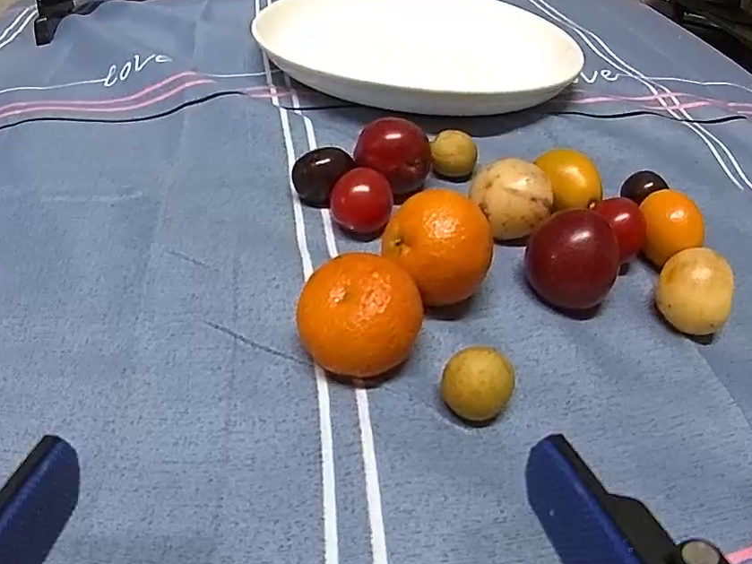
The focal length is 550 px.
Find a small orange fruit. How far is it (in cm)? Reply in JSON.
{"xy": [357, 313], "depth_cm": 18.1}
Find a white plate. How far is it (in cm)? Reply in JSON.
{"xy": [387, 46], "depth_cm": 41.7}
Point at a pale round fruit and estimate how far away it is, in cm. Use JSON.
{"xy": [695, 281], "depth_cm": 18.8}
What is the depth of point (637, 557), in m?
0.064
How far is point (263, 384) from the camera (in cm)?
19.4
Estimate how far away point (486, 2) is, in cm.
44.7
